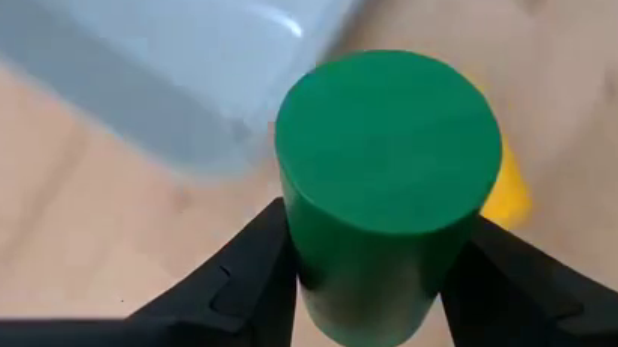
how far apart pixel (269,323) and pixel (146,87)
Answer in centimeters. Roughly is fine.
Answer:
Around 18 cm.
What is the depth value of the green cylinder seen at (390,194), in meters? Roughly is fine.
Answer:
Around 0.06 m.
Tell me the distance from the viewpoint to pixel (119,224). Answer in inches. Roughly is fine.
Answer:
Around 10 in.
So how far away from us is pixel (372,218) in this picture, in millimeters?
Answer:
Around 62 mm.
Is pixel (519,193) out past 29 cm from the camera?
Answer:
No.
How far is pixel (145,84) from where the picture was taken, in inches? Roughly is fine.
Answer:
Around 9 in.
